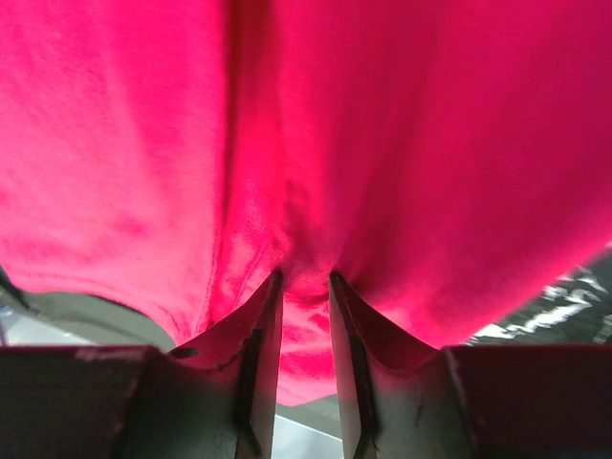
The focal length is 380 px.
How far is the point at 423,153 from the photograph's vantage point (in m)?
0.10

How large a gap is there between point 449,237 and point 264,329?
0.196 feet

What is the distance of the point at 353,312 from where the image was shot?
4.01 inches

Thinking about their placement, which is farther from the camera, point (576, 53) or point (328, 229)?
point (328, 229)

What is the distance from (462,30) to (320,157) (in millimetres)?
45

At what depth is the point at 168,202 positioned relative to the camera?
0.454ft

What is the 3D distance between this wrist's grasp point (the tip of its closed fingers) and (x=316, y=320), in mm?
21

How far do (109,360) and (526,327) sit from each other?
14.1 centimetres

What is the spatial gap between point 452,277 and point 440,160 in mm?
43

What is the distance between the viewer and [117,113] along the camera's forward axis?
116 mm

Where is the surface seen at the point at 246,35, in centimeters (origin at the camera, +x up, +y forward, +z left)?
(4.7, 8.9, 1.5)

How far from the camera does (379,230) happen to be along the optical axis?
0.12m

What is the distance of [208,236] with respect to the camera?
5.72 inches

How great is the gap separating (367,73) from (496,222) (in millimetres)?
54

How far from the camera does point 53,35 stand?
0.341 feet

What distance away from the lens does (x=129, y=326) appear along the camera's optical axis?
0.945 ft

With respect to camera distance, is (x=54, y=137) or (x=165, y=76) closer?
(x=165, y=76)

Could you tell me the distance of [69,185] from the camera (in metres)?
0.15

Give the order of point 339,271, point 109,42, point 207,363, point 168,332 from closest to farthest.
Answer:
1. point 207,363
2. point 109,42
3. point 339,271
4. point 168,332

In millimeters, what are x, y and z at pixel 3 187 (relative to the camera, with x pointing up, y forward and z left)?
(21, 170, 141)

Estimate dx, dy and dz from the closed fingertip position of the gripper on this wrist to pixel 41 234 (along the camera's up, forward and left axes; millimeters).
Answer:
(19, 41, 136)

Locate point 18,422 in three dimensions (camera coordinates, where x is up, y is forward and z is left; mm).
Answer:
(-15, 30, 24)

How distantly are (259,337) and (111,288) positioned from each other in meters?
0.16

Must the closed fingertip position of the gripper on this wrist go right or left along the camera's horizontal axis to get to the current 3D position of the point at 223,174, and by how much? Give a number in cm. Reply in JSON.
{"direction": "left", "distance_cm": 2.6}

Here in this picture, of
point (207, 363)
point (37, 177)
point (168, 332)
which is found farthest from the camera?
point (168, 332)

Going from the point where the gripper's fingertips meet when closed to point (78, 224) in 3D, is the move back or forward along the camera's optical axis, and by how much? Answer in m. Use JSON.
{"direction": "forward", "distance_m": 0.023}

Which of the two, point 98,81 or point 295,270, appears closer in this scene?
point 98,81
